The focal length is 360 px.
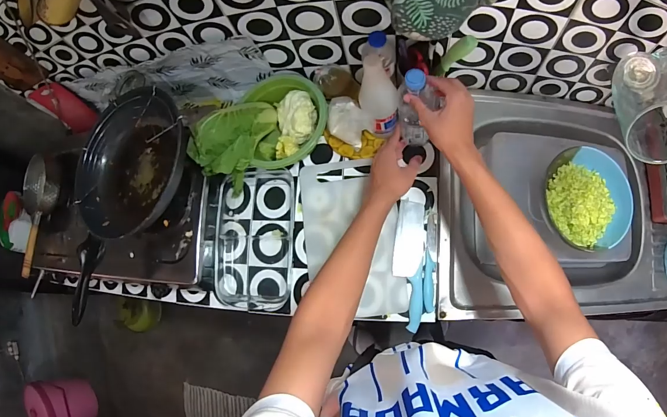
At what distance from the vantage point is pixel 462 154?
1.579ft

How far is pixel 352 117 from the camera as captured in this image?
0.67 metres

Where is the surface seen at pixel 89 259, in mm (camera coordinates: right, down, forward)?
(-495, 85, 591)

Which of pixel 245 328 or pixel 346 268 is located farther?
pixel 245 328

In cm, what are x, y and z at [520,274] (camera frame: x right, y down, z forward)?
(22.8, 8.0, 39.1)

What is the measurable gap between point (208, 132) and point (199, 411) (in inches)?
59.29

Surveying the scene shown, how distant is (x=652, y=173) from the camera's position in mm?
602

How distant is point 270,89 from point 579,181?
2.213 feet

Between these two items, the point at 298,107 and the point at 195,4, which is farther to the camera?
the point at 298,107

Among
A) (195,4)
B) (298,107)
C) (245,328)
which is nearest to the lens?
(195,4)

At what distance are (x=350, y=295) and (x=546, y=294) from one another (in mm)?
249

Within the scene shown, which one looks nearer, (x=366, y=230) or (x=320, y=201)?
(x=366, y=230)

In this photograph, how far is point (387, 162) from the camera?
610 millimetres

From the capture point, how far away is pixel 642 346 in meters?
1.21

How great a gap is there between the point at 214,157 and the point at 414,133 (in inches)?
15.58

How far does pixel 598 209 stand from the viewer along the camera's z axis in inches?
21.73

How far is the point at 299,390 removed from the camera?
318mm

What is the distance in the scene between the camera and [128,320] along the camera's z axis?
145.0 cm

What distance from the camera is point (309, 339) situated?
38.7 cm

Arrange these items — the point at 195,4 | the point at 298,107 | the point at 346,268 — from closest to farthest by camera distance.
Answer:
the point at 346,268
the point at 195,4
the point at 298,107

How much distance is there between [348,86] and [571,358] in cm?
64.5

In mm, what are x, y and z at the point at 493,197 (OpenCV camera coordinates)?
(209, -16, 441)

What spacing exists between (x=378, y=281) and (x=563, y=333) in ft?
1.41
